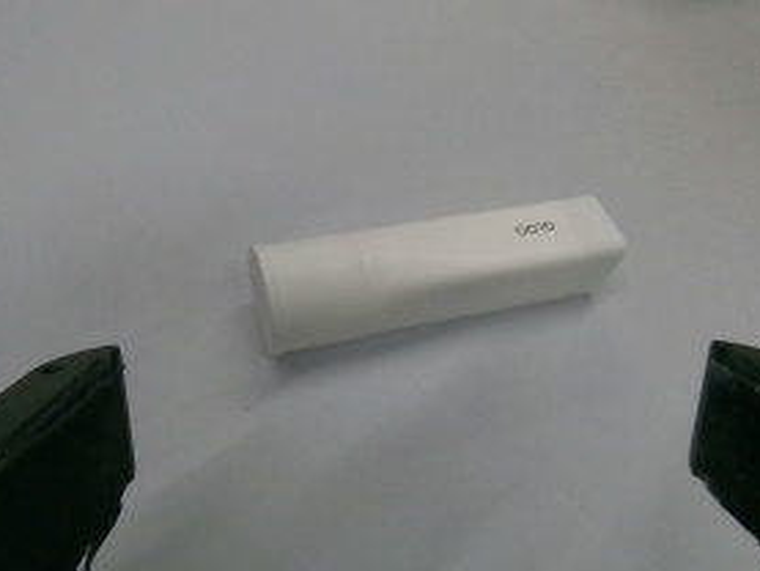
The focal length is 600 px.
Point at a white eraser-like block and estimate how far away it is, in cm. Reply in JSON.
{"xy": [347, 286], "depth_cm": 13.0}
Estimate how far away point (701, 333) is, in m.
0.16
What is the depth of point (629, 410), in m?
0.14
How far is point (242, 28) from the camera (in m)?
0.21
